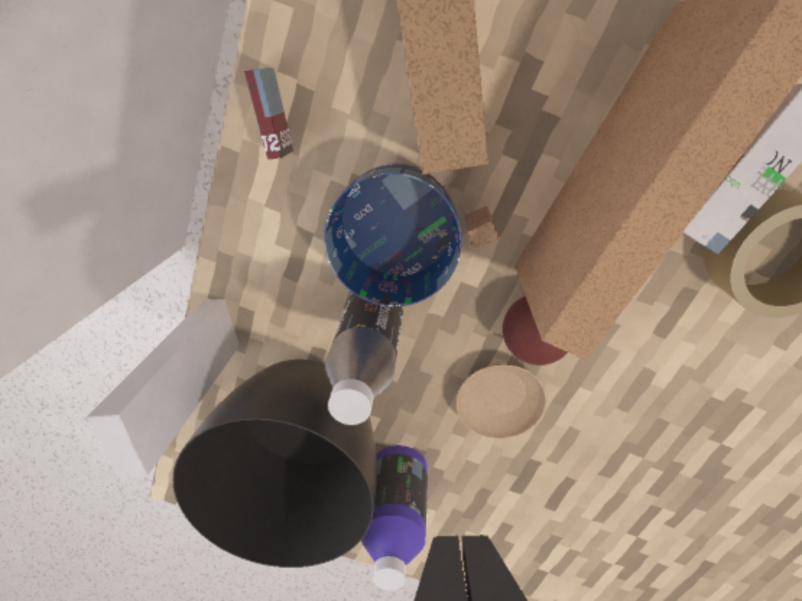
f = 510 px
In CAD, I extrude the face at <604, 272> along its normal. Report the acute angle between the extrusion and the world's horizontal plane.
90°
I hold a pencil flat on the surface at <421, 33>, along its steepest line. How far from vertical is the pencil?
90°
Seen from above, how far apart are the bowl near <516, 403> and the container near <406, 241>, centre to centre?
0.209 meters
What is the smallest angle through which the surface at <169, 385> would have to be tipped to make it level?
90°
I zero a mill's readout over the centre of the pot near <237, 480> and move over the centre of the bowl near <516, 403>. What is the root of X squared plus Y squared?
0.213 meters
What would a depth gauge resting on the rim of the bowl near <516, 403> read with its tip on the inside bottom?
0.019 meters
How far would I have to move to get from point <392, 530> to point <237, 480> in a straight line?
0.179 meters
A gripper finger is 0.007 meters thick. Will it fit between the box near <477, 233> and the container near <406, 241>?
no
